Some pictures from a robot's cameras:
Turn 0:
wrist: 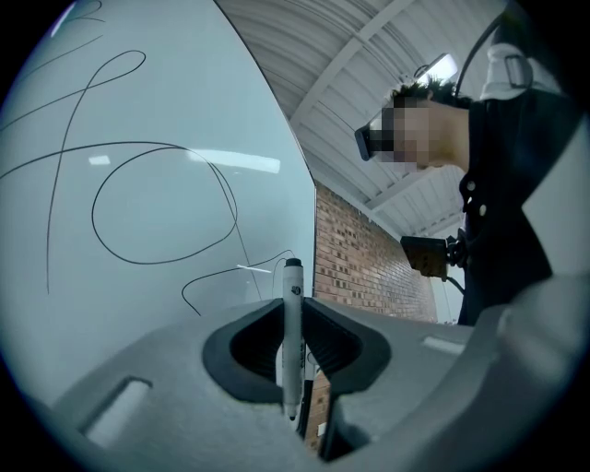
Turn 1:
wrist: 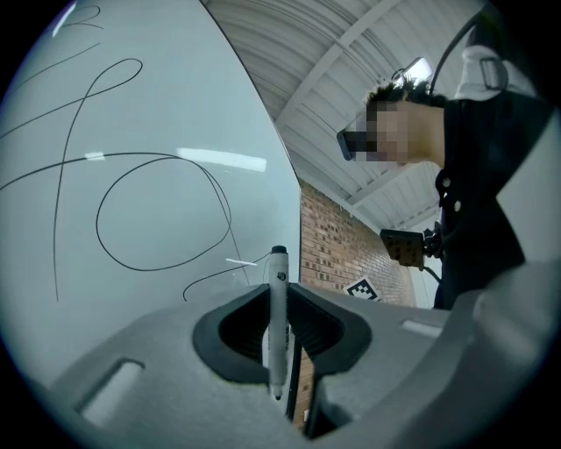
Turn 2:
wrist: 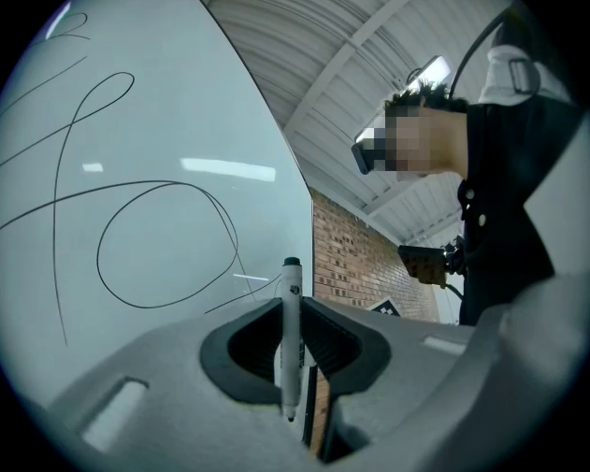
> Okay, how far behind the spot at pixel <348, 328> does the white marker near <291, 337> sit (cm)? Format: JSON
{"answer_cm": 4}
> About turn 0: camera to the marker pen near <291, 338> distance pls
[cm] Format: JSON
{"answer_cm": 10}
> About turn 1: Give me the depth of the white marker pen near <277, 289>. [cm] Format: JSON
{"answer_cm": 10}
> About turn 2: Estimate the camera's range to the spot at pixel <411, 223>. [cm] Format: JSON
{"answer_cm": 221}
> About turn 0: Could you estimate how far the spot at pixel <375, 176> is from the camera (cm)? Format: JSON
{"answer_cm": 171}
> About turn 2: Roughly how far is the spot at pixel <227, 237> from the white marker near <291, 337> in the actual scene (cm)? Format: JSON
{"answer_cm": 13}
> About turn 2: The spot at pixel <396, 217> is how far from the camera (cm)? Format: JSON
{"answer_cm": 217}
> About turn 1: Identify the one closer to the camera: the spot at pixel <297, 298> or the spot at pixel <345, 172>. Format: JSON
{"answer": "spot at pixel <297, 298>"}
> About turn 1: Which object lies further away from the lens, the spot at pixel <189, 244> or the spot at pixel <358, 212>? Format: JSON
{"answer": "spot at pixel <358, 212>"}
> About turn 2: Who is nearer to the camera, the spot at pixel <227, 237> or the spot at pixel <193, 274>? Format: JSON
{"answer": "spot at pixel <193, 274>"}
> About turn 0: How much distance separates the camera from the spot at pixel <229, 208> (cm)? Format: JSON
{"answer_cm": 16}
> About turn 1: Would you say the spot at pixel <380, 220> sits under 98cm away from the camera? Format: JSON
{"answer": false}
